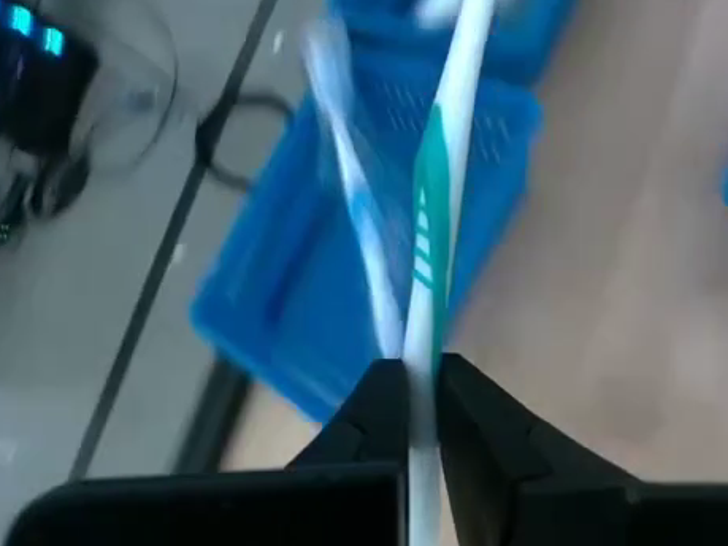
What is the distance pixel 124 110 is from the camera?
189.0cm

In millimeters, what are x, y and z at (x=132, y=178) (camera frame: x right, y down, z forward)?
(-790, -322, 1772)

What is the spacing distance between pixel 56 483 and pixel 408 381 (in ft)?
6.20

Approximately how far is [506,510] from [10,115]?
2340 millimetres

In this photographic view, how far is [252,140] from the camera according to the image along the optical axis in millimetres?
1502

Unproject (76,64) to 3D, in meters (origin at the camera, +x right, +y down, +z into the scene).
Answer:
(-1.111, -0.808, 2.014)

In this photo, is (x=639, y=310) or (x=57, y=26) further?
(x=57, y=26)

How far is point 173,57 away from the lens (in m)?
1.83

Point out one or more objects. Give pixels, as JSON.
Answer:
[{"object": "stick", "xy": [432, 229]}]

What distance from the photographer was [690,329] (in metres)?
0.20

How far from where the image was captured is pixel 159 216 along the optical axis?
1.66 metres

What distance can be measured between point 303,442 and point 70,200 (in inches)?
77.99

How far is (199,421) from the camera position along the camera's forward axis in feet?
0.92

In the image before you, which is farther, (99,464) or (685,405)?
(99,464)

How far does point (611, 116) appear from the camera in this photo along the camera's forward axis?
0.768 feet

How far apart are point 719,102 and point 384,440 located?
230 mm

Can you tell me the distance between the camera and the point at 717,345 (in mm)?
193
